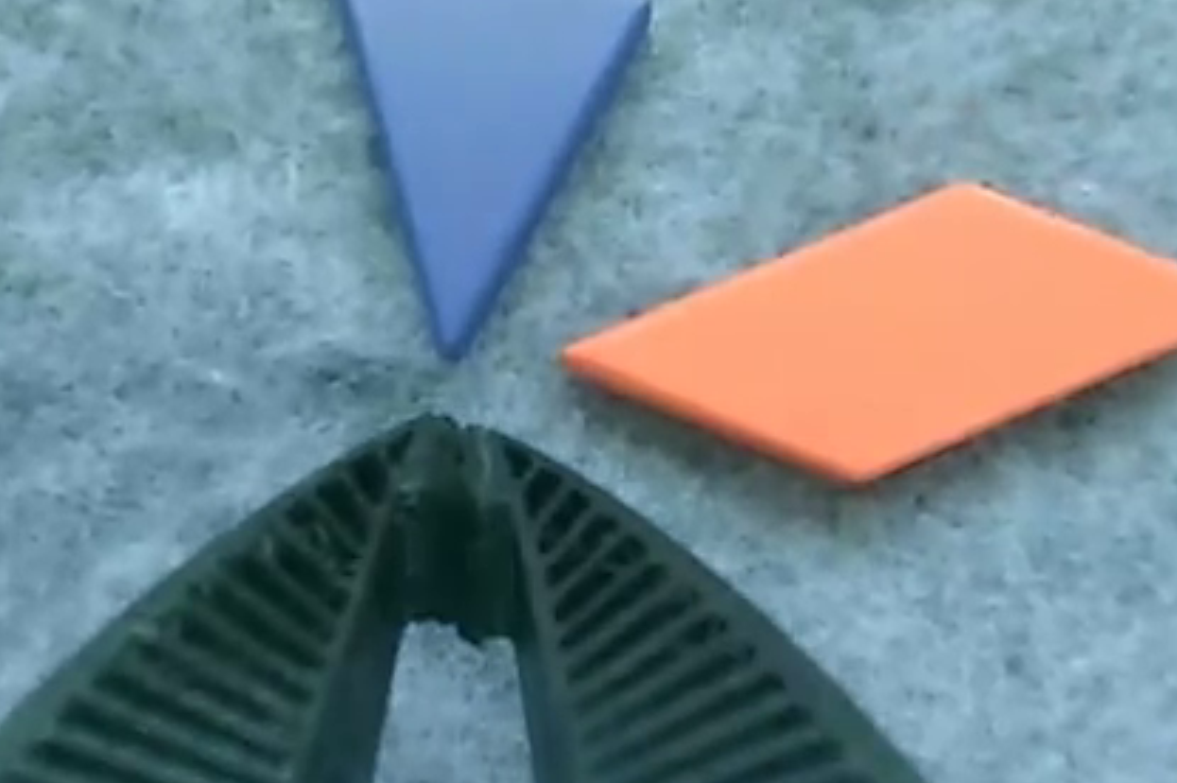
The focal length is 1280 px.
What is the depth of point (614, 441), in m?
0.149
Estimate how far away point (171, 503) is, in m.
0.145
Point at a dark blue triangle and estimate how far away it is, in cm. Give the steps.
Pixel: (472, 75)
Edge pixels: (366, 95), (648, 18)
Span in pixels = √((648 − 366)² + (95 − 18)²) = 292 px
Real span ≈ 3.5 cm
Depth = focal length × real span ÷ span in pixels = 1280 × 3.5 ÷ 292 = 15.3 cm
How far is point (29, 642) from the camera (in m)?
0.142
